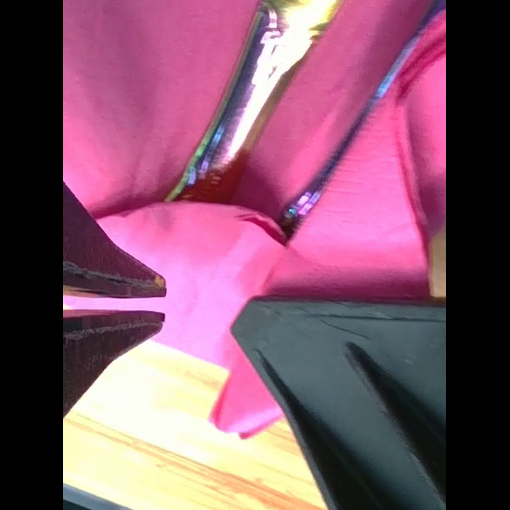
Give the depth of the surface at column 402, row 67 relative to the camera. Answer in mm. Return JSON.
{"estimate_mm": 123}

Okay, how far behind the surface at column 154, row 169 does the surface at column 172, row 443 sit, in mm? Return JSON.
{"estimate_mm": 93}

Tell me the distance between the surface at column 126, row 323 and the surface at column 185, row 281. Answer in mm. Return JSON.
{"estimate_mm": 65}

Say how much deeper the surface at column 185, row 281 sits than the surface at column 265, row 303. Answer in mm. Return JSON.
{"estimate_mm": 33}

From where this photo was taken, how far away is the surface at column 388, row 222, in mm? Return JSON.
{"estimate_mm": 132}

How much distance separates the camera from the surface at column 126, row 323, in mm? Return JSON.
{"estimate_mm": 114}

